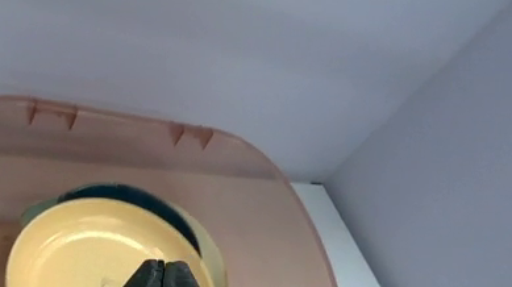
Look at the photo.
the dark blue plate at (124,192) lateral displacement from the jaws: 5.4 centimetres left
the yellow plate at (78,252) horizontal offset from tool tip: 9.1 centimetres left
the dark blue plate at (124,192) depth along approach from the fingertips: 27.4 centimetres
